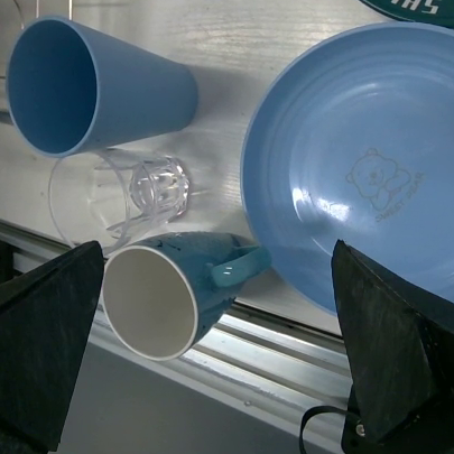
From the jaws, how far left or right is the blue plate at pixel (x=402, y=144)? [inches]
4.7 right

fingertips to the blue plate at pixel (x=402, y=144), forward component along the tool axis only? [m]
0.138

